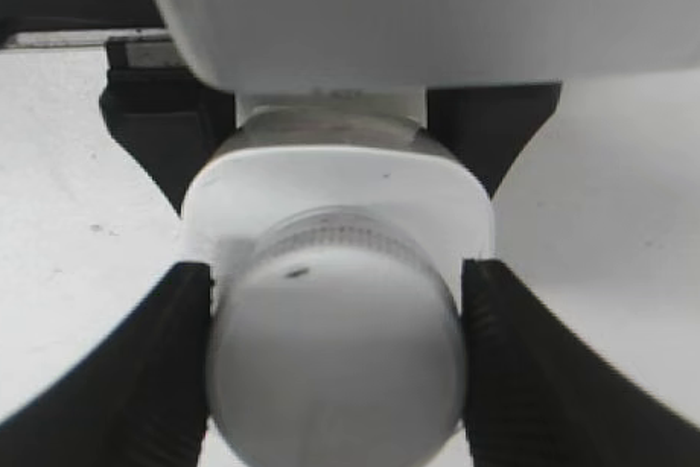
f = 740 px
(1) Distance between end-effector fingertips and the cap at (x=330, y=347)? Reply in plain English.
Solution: The distance from the fingertips to the cap at (x=330, y=347) is 1.8 centimeters.
